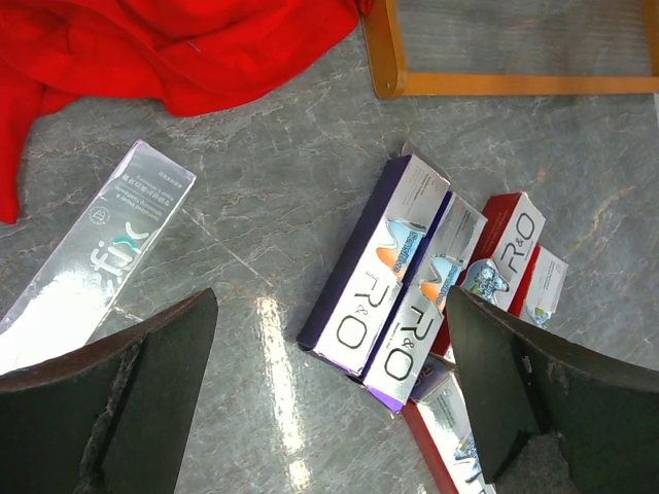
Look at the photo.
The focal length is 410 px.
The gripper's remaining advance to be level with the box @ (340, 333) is 0.068 m.
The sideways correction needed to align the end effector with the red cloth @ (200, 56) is 0.098 m left.
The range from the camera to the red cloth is 0.297 m.
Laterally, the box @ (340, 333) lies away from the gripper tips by 0.006 m right.
